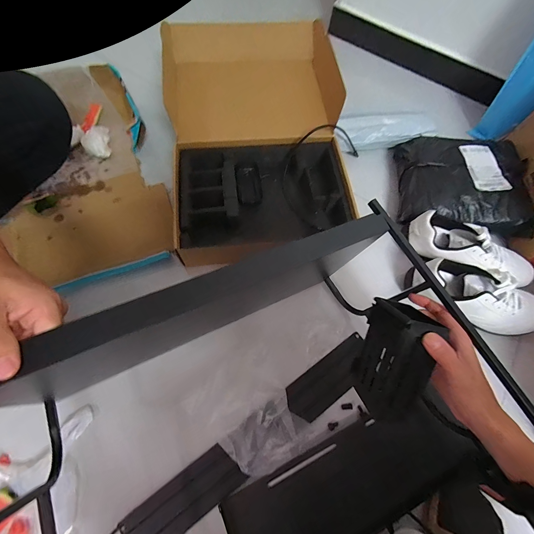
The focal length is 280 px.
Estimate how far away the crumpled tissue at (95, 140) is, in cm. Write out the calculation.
Endpoints: (99, 125), (99, 158)
Actual size ≈ 7.9 cm
Apparent size = 158 - 125 = 33 px
Distance = focal length × actual size / apparent size = 280 × 7.9 / 33 = 67.0 cm
